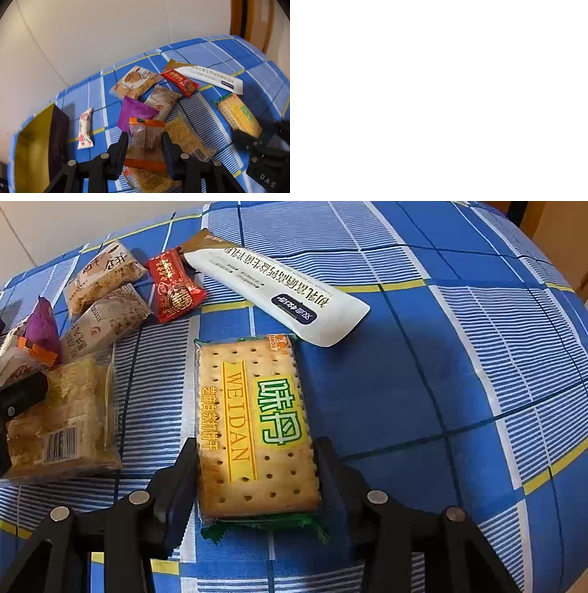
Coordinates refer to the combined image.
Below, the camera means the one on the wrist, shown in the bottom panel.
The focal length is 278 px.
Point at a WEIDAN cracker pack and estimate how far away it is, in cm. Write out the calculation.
Location: (257, 429)
Edge pixels: (197, 432), (307, 422)
Span in the image = sqrt((307 - 197)^2 + (432 - 422)^2) = 110 px
Real span: about 4.6 cm
Distance from the camera = focal length * real span / span in the image = 278 * 4.6 / 110 = 11.6 cm
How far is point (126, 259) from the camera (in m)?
0.205
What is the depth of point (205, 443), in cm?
10.9
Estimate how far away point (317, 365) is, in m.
0.149
